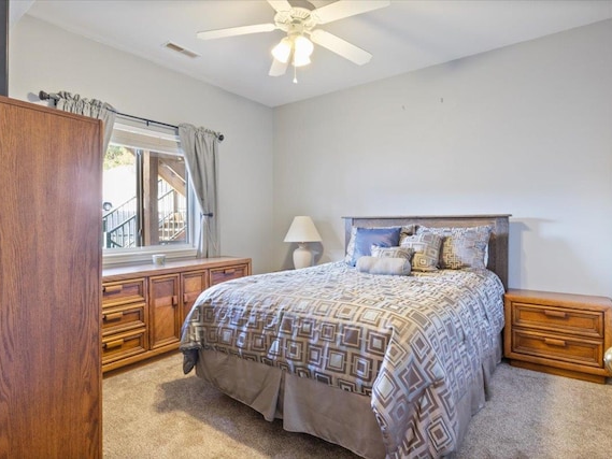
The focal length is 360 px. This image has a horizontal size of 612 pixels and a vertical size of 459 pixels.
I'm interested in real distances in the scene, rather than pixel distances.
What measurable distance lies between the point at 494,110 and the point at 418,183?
95cm

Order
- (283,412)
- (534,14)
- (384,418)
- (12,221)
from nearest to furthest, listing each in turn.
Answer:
(12,221) < (384,418) < (283,412) < (534,14)

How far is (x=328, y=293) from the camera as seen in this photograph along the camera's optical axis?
2.02 metres

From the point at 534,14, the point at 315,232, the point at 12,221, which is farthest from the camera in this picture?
the point at 315,232

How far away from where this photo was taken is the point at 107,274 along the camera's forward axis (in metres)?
2.73

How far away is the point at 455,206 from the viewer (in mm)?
3524

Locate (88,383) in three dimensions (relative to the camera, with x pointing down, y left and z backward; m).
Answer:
(0.51, 0.72, -1.18)

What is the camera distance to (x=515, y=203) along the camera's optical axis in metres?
3.20

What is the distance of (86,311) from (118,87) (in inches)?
109

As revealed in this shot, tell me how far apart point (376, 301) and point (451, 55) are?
2.78 m

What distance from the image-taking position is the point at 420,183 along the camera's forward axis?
375 centimetres

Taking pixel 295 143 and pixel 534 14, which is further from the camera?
pixel 295 143

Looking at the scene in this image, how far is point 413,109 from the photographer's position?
12.4 feet

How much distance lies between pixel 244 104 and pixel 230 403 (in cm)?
350

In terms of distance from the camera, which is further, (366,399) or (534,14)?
(534,14)

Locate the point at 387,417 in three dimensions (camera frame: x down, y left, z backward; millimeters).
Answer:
(747, -324, -1410)

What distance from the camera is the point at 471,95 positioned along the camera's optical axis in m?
3.42

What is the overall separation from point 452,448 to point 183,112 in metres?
3.69

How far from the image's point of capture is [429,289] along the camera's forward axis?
2128 mm

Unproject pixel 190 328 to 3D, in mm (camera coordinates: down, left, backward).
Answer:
(635, 739, -2280)

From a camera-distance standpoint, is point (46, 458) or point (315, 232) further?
point (315, 232)

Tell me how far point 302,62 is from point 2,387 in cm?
249

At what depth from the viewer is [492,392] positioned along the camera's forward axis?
2373 millimetres
